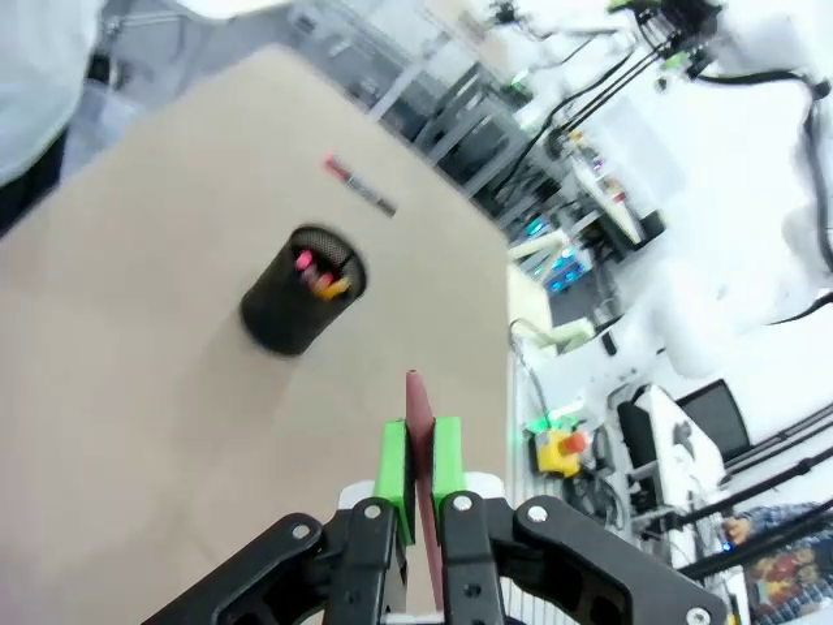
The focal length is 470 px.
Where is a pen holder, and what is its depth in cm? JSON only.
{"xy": [284, 315], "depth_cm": 39.7}
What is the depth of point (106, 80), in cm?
144.2
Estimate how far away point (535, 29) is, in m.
1.99
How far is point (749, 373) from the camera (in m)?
2.30
